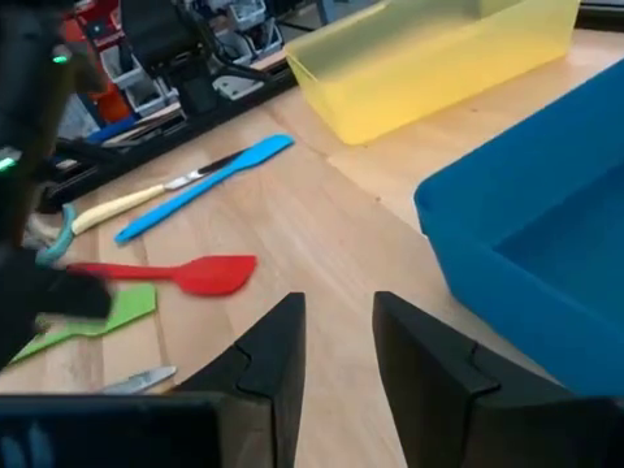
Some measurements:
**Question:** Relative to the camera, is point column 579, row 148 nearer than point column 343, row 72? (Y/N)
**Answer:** Y

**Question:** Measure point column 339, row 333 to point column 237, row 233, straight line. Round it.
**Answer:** 15 cm

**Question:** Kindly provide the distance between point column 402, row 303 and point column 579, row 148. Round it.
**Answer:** 22 cm

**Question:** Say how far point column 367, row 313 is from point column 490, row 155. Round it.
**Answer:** 11 cm

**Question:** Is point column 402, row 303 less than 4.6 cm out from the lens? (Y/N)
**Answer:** N

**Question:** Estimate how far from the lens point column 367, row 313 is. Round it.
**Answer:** 25 cm

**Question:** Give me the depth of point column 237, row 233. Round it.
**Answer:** 36 cm

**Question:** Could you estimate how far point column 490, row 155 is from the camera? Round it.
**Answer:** 23 cm

